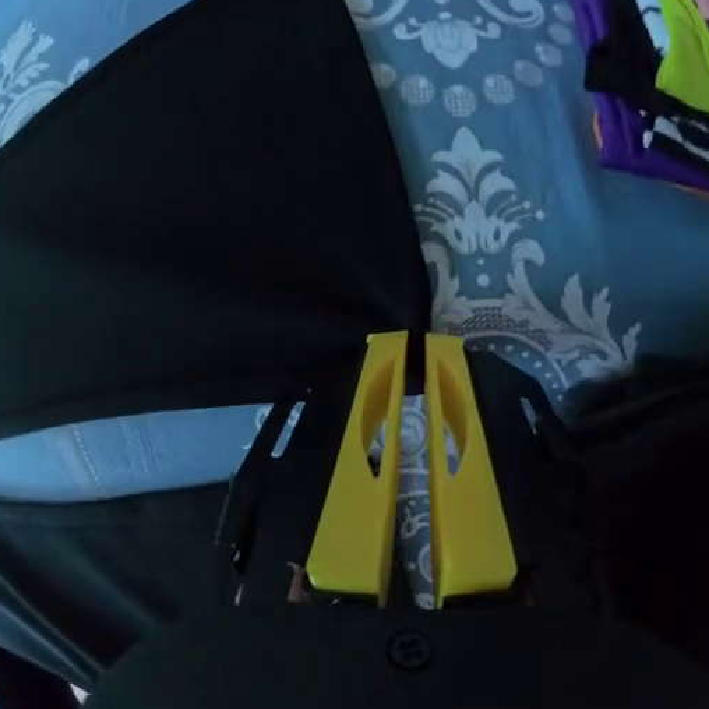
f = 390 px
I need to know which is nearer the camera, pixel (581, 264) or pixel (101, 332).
pixel (581, 264)
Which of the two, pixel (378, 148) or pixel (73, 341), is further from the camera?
pixel (73, 341)
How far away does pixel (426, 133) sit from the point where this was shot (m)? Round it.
0.23 m
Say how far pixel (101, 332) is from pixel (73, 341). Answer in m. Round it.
0.03 m
